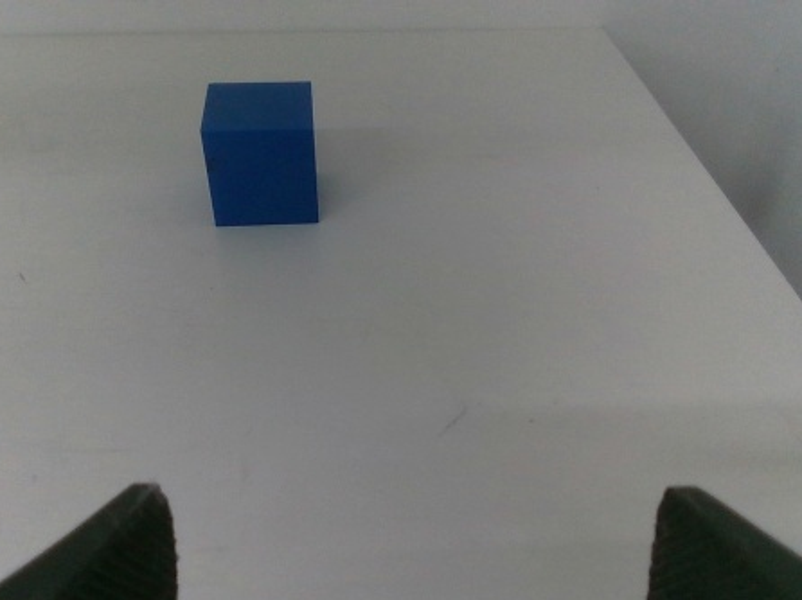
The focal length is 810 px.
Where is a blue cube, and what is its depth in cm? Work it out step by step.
Position in the image: (263, 153)
Opposite edges: (257, 83), (261, 223)
Span in the image = √((261 - 257)² + (223 - 83)²) = 140 px
Real span ≈ 7.0 cm
Depth = focal length × real span / span in the image = 810 × 7.0 / 140 = 40.5 cm
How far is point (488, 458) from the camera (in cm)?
27.9
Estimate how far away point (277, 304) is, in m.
0.347
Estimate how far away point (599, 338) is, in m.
0.328
